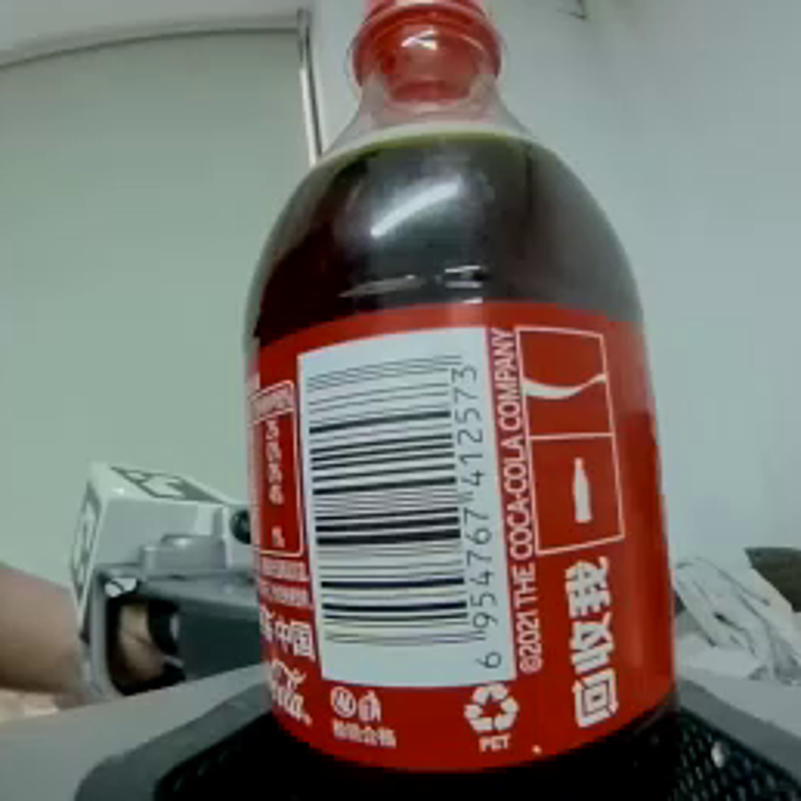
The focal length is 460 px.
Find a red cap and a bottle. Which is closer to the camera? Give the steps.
Red cap: at (468, 20), depth ≈ 9.2 cm
Bottle: at (453, 431), depth ≈ 7.0 cm
Compare the depths: 7.0 < 9.2
Closer to the camera: bottle
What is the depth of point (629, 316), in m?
0.087
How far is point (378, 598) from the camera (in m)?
0.069
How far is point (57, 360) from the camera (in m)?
0.909
